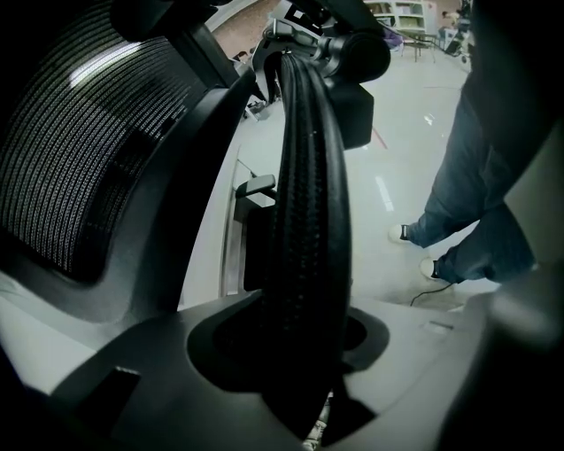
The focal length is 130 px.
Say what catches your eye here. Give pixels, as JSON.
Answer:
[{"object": "mesh backrest", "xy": [77, 149]}]

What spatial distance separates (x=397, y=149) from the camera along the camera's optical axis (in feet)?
3.010

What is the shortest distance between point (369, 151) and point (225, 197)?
1.352m

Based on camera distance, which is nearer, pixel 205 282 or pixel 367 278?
pixel 205 282

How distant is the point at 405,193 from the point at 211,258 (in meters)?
1.392

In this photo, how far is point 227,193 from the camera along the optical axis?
0.654 meters

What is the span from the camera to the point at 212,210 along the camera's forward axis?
65.2 cm

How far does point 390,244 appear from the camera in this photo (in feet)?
2.603

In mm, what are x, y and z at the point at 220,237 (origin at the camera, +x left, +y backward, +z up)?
(290, -592, -54)

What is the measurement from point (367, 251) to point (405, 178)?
70.8 cm

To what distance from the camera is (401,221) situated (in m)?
0.789

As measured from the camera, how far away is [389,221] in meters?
0.839

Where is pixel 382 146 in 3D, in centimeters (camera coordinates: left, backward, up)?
(-98.7, -100.1, 77.3)

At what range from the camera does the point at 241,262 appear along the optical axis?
39.65 inches

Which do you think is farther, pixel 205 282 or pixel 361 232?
pixel 361 232

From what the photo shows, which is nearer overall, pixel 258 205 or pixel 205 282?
pixel 205 282

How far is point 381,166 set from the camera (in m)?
0.973

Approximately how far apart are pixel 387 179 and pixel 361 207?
0.357 m
